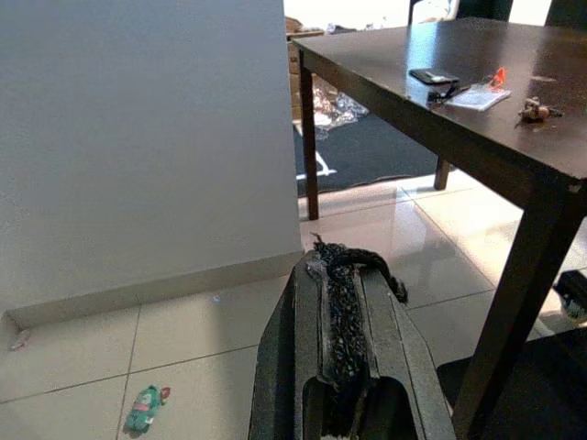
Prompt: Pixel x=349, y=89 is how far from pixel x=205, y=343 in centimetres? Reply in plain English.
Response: From pixel x=205, y=343 to pixel x=349, y=89 it is 74.4 cm.

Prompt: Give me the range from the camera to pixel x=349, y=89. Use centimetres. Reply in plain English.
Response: Seen from the camera, pixel x=349, y=89 lies at a depth of 80.3 cm.

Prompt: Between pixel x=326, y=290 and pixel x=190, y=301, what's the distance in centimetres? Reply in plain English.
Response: Going straight from pixel x=326, y=290 to pixel x=190, y=301 covers 114.7 cm.

